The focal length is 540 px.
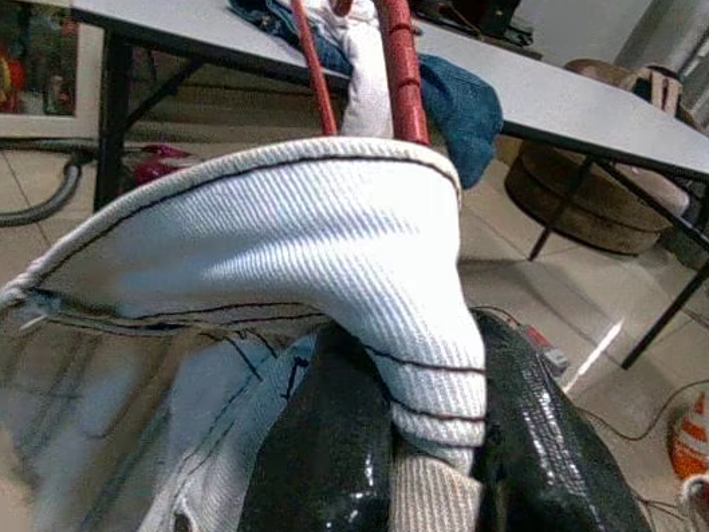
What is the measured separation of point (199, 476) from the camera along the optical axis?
10.7 cm

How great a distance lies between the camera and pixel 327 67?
2.602 feet

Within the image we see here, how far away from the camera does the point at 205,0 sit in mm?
888

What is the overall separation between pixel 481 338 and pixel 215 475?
0.064 meters

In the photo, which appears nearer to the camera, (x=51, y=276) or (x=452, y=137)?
(x=51, y=276)

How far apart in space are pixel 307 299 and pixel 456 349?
2.0 cm

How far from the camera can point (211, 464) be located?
0.107 metres

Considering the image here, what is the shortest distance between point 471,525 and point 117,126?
874mm

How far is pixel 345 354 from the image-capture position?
0.067 metres

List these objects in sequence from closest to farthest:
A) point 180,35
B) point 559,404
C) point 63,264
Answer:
point 559,404
point 63,264
point 180,35

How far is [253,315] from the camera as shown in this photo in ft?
0.314

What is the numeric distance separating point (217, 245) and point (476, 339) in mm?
41

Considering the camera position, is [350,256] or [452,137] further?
[452,137]

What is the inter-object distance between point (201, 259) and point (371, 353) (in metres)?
0.036

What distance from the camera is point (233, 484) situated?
3.94 inches

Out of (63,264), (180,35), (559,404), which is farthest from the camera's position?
(180,35)

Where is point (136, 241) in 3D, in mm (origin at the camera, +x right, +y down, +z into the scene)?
(-38, -4, 95)

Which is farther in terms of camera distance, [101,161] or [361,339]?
[101,161]

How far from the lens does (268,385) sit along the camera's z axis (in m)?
0.094

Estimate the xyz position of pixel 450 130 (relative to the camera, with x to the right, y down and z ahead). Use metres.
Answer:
(0.153, -0.214, 0.849)

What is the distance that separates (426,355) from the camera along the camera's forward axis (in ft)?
0.203

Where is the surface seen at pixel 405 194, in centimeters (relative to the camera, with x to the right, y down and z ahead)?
(0.7, -0.9, 7.2)
